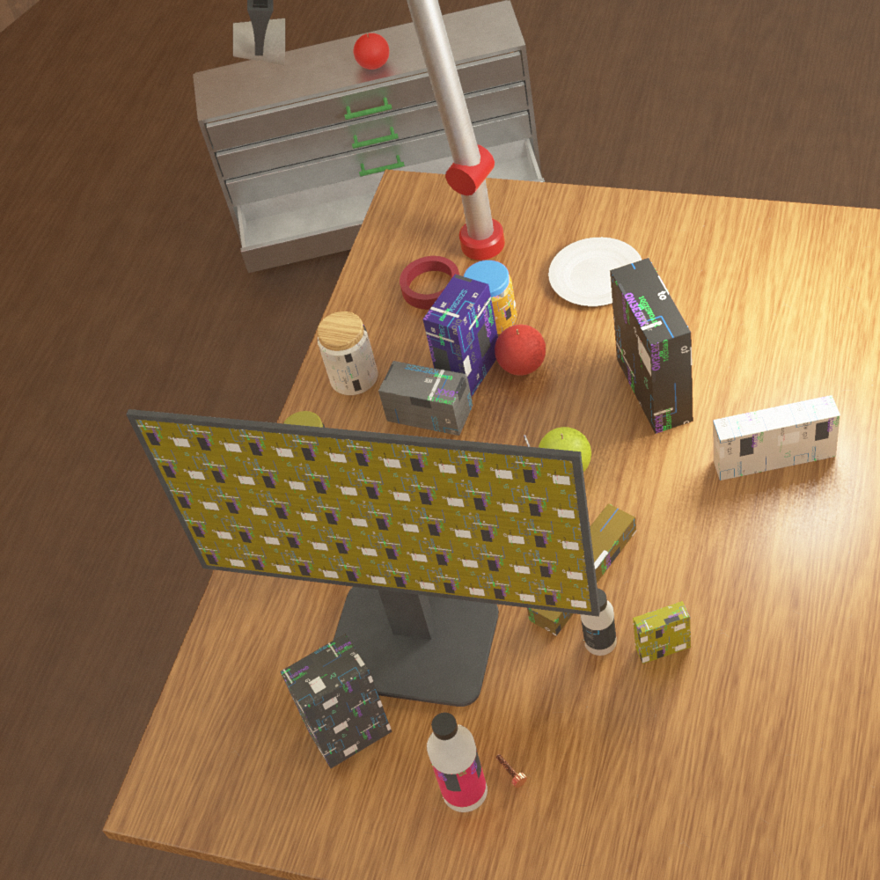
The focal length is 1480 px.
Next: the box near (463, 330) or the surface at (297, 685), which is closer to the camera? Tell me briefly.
Looks like the surface at (297, 685).
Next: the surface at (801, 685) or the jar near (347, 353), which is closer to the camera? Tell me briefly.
Looks like the surface at (801, 685).
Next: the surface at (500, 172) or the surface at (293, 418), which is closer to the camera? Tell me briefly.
Looks like the surface at (293, 418).
